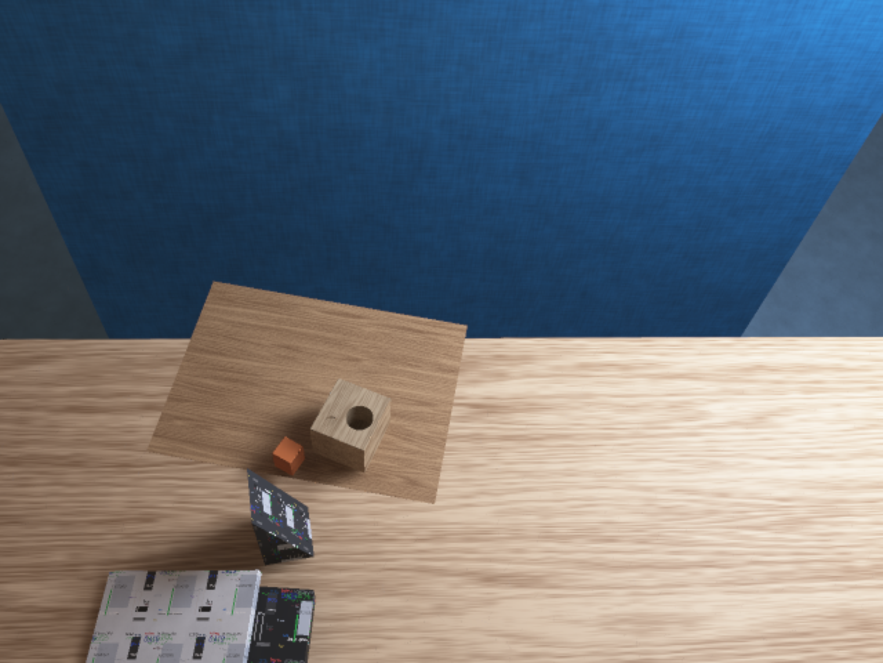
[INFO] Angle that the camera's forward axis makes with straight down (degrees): 34
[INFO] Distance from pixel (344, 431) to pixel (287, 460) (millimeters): 79
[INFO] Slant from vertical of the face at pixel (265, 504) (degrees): 23
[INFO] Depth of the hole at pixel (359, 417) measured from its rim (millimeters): 39
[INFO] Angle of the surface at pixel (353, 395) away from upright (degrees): 90
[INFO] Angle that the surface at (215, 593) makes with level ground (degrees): 13
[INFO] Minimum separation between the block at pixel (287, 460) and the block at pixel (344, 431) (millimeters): 14
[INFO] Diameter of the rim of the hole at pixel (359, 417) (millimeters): 35
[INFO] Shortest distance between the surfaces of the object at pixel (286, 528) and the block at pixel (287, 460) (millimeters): 44
